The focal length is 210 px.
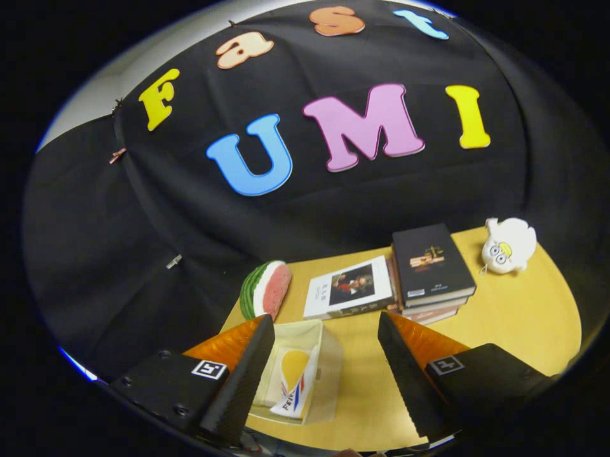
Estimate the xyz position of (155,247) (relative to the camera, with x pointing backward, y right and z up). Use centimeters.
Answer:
(-95.6, -85.4, -10.8)

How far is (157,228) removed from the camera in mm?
981

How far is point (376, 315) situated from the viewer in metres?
0.509

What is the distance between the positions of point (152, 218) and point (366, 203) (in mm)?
1132

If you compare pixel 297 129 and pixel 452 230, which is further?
pixel 452 230

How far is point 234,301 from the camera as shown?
3.893ft

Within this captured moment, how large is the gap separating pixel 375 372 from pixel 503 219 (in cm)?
99.1

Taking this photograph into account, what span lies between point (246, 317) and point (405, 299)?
1.632 ft

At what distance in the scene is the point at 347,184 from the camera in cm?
77.8

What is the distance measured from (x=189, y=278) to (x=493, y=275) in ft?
4.733

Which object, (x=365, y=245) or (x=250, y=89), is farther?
(x=365, y=245)

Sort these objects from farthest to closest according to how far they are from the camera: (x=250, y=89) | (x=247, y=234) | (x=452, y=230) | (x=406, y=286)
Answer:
1. (x=247, y=234)
2. (x=452, y=230)
3. (x=250, y=89)
4. (x=406, y=286)

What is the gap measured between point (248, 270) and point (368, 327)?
79.2 centimetres

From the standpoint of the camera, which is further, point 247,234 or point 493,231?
point 247,234

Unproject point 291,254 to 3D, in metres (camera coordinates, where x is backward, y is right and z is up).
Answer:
(-1.003, -0.065, -0.146)

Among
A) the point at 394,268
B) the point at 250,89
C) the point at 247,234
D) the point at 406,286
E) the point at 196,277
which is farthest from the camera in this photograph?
the point at 196,277

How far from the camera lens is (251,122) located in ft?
2.301

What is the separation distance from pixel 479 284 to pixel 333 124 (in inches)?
30.35

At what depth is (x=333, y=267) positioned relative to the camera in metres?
0.795

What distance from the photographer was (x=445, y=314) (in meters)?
0.386

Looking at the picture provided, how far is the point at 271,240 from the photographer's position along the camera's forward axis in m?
0.982

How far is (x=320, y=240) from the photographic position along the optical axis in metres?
0.941

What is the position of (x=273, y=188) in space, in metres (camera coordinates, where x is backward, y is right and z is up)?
(-0.846, -0.132, 0.192)
